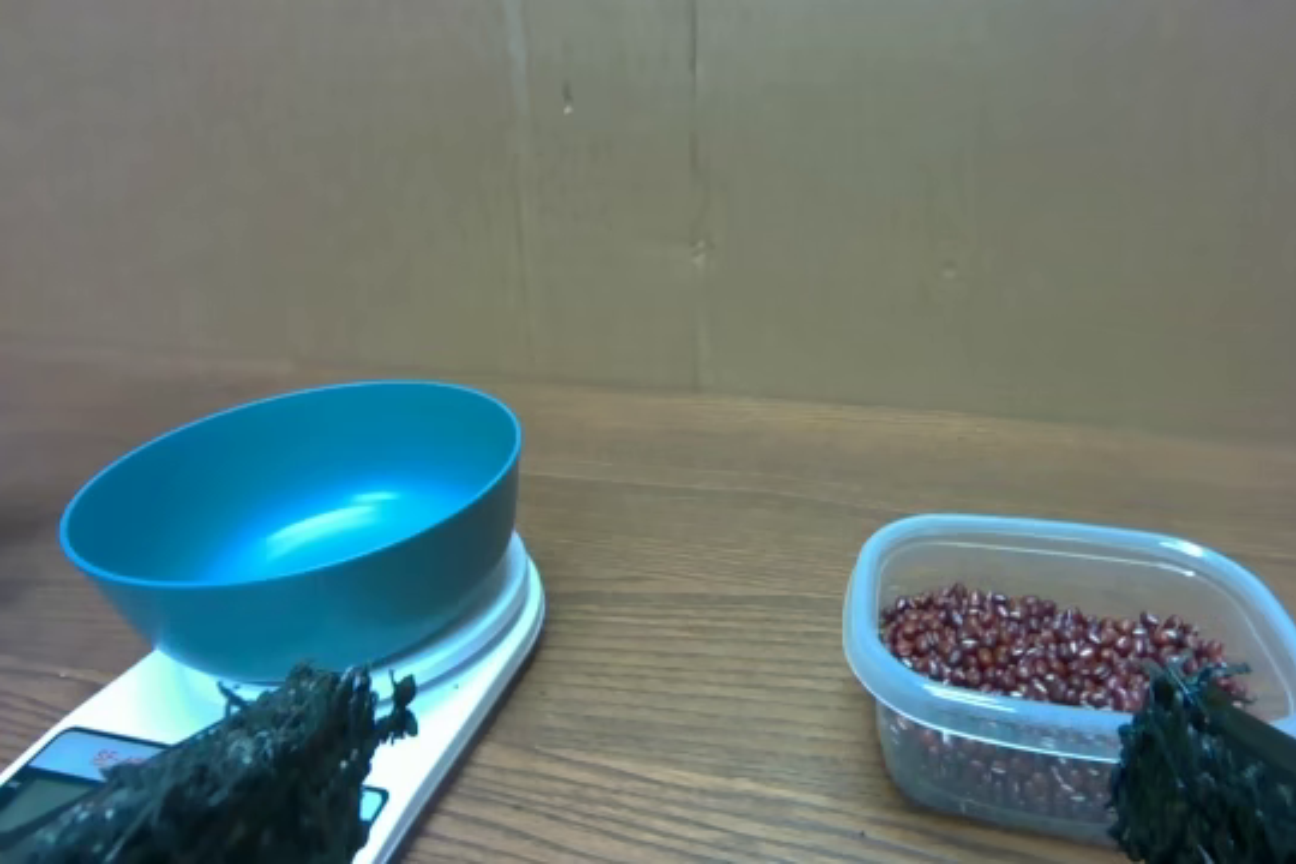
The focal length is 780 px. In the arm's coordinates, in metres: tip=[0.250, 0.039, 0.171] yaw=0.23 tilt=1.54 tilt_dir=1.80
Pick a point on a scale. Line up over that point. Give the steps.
Scale: pixel (159, 704)
Going straight down, the gripper lands: below the picture
Error right in the picture ≈ -0.238 m
Error up in the picture ≈ 0.156 m
Picture right, in the arm's axes = (cos(yaw), sin(yaw)) = (cos(0.23), sin(0.23)) = (0.974, 0.228)
Picture up, in the arm's axes = (-sin(yaw), cos(yaw)) = (-0.228, 0.974)
Move = error right × picture right + error up × picture up = -0.238 × (0.974, 0.228) + 0.156 × (-0.228, 0.974) = (-0.267, 0.098) m
Goal = tip + move = (0.250, 0.039) + (-0.267, 0.098) = (-0.017, 0.137) m
Length of the move = √((-0.267)² + 0.098²) = 0.284 m
Already lined up (within 0.02 m)? 0.284 ≥ 0.02, so no
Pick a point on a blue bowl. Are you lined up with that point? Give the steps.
Blue bowl: pixel (289, 538)
Going straight down, the gripper lands: below the picture
Error right in the picture ≈ -0.228 m
Error up in the picture ≈ 0.243 m
Picture right, in the arm's axes = (cos(yaw), sin(yaw)) = (cos(0.23), sin(0.23)) = (0.974, 0.228)
Picture up, in the arm's axes = (-sin(yaw), cos(yaw)) = (-0.228, 0.974)
Move = error right × picture right + error up × picture up = -0.228 × (0.974, 0.228) + 0.243 × (-0.228, 0.974) = (-0.277, 0.185) m
Goal = tip + move = (0.250, 0.039) + (-0.277, 0.185) = (-0.027, 0.224) m
Length of the move = √((-0.277)² + 0.185²) = 0.333 m
Lined up (within 0.02 m)? 0.333 ≥ 0.02, so no
